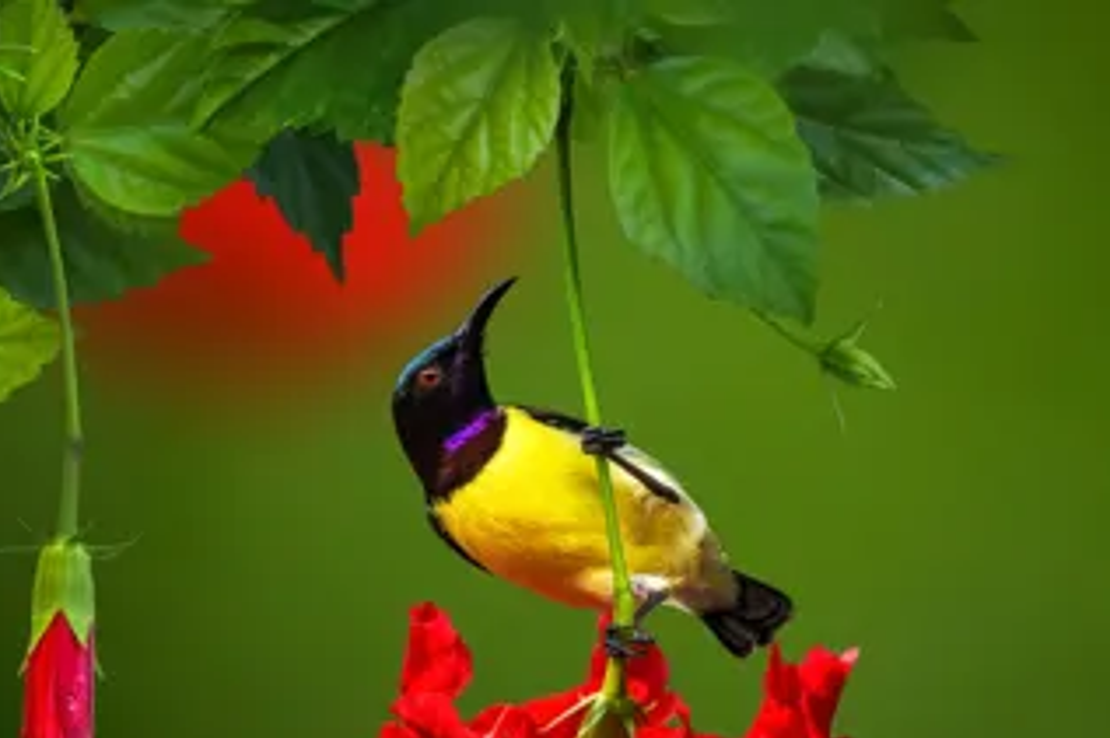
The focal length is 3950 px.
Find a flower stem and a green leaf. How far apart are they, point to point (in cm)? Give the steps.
Flower stem: pixel (590, 382), depth ≈ 64.6 cm
Green leaf: pixel (26, 250), depth ≈ 77.1 cm
Difference in the image plane ≈ 10.4 cm
Depth difference = 77.1 − 64.6 = 12.5 cm
Total distance = √(difference in the image plane² + depth difference²) = √(10.4² + 12.5²) = 16.3 cm
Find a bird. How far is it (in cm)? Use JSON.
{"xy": [558, 508], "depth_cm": 65.6}
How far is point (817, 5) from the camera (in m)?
0.65
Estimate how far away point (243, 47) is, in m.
0.66
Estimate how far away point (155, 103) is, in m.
0.72
